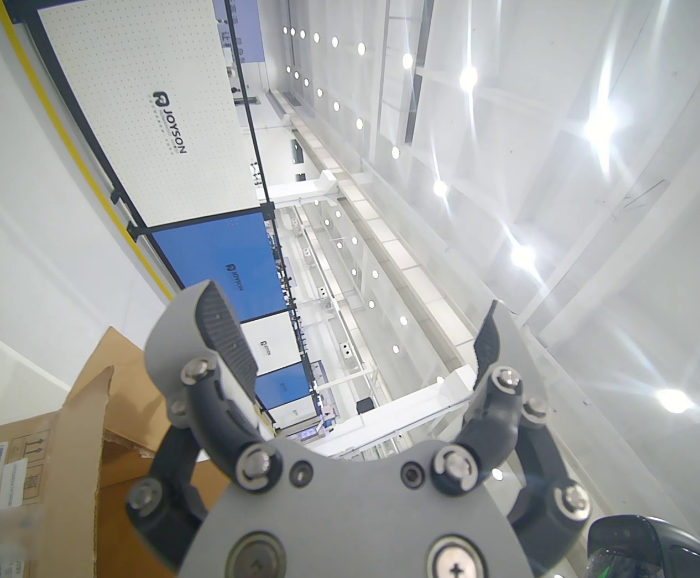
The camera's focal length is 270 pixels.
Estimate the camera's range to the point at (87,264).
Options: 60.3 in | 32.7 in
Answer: 60.3 in
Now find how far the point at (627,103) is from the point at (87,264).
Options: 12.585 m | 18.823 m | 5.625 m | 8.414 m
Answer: 5.625 m
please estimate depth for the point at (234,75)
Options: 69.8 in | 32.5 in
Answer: 69.8 in
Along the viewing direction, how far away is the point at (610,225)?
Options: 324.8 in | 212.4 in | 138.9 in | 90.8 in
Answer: 138.9 in
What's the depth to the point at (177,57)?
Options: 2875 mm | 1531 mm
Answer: 1531 mm
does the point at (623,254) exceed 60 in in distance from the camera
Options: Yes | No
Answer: Yes
